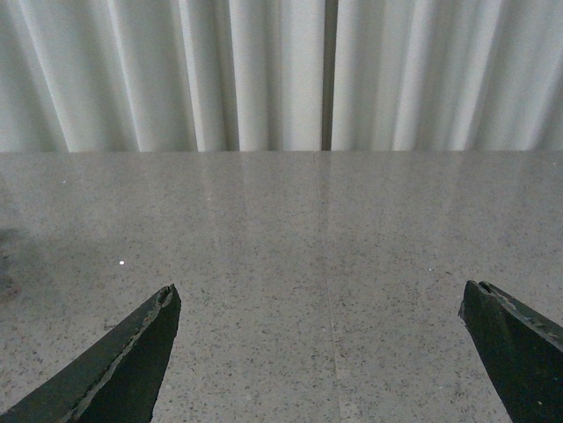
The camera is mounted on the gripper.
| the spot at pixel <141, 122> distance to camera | 646 millimetres |
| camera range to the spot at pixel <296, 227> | 431 millimetres |
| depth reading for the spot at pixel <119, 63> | 611 millimetres |
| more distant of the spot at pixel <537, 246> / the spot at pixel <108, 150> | the spot at pixel <108, 150> |
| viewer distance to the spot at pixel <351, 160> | 613 millimetres |
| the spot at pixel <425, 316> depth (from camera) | 304 millimetres |
